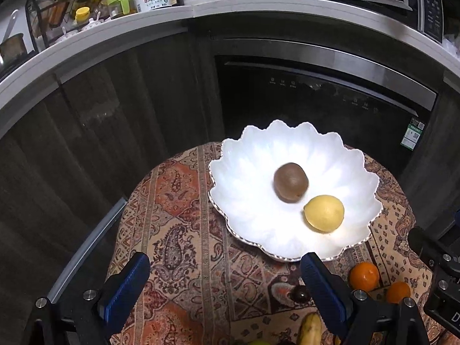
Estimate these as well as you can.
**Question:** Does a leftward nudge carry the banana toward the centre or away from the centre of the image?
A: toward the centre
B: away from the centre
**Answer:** A: toward the centre

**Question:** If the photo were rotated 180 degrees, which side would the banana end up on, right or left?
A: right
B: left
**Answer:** B: left

